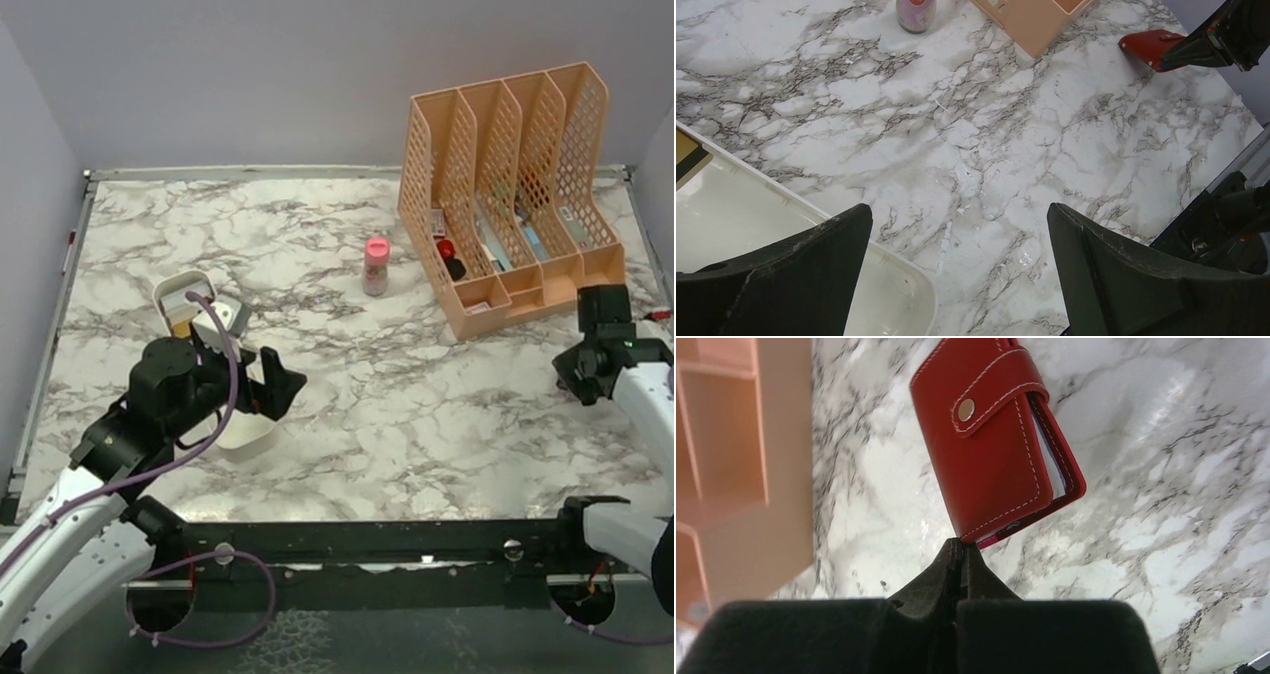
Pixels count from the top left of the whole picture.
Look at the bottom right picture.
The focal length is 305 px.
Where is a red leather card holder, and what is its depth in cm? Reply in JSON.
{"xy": [991, 443], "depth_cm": 12.8}
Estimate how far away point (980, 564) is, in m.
0.11
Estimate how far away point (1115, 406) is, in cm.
16.9
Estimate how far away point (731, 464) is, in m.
0.20
